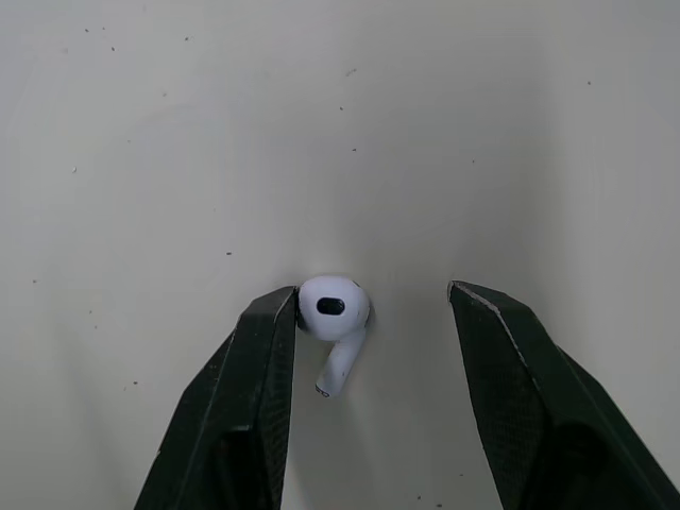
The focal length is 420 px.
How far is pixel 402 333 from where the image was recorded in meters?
0.104

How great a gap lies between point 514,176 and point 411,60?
0.038 metres

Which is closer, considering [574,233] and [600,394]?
[600,394]

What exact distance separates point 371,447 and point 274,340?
0.162ft

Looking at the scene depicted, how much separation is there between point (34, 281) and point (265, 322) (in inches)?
2.74

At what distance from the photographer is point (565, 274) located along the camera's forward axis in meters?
0.104

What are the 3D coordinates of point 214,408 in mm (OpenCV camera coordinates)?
(-19, 23, 62)

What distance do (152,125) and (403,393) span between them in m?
0.090

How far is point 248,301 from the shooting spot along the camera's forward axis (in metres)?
0.104

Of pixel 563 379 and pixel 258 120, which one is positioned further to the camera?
pixel 258 120

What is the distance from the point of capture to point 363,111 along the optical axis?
9.9 centimetres

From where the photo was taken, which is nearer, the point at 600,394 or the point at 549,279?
the point at 600,394

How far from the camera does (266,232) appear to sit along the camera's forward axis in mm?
103

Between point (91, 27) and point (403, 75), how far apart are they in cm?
7.6

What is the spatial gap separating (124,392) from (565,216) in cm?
12.1

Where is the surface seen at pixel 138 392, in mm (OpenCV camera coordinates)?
(-52, 35, 106)

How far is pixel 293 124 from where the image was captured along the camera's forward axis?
0.326 feet

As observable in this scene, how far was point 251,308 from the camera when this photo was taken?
0.262ft

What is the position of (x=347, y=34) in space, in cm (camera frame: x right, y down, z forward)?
(0.2, -5.3, 9.7)

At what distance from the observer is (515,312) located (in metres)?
0.073

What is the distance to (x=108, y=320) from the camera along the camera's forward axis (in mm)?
104
